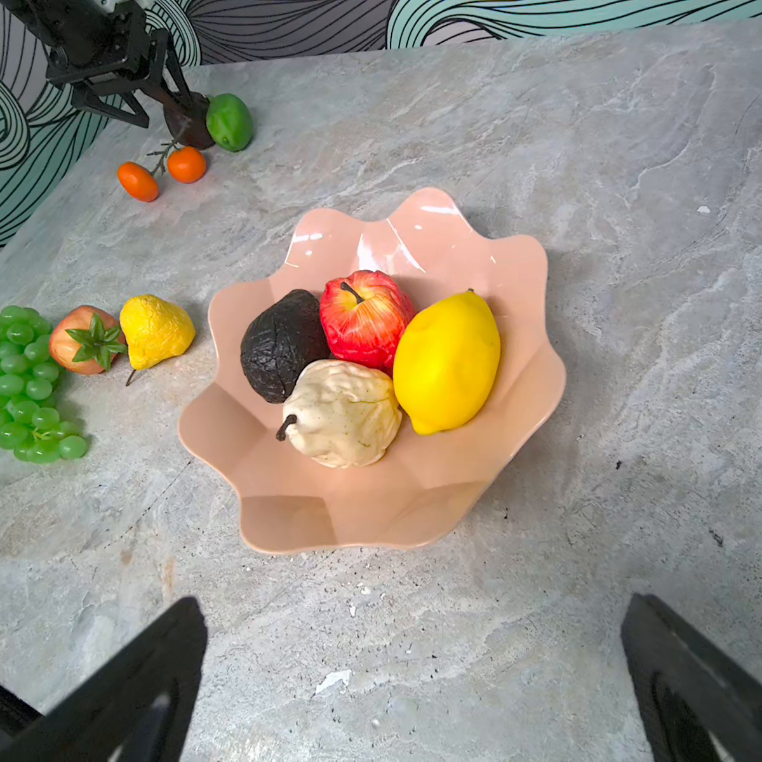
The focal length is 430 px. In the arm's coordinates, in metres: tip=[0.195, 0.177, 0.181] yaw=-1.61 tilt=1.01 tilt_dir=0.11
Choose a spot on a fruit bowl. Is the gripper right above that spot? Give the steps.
Fruit bowl: at (380, 515)
Where the gripper would land: (479, 632)
Gap right in the image ≈ -0.047 m
Gap up in the image ≈ 0.053 m
Image right, in the arm's axes = (cos(yaw), sin(yaw)) = (cos(-1.61), sin(-1.61)) = (-0.039, -0.999)
Image up, in the arm's axes = (-sin(yaw), cos(yaw)) = (0.999, -0.039)
Move = gap right · image right + gap up · image up = -0.047 · (-0.039, -0.999) + 0.053 · (0.999, -0.039) = (0.055, 0.045) m
Target = tip + move = (0.195, 0.177) + (0.055, 0.045) = (0.250, 0.222) m
Distance to move = √(0.055² + 0.045²) = 0.071 m
Lined up (within 0.02 m)? 0.071 ≥ 0.02, so no
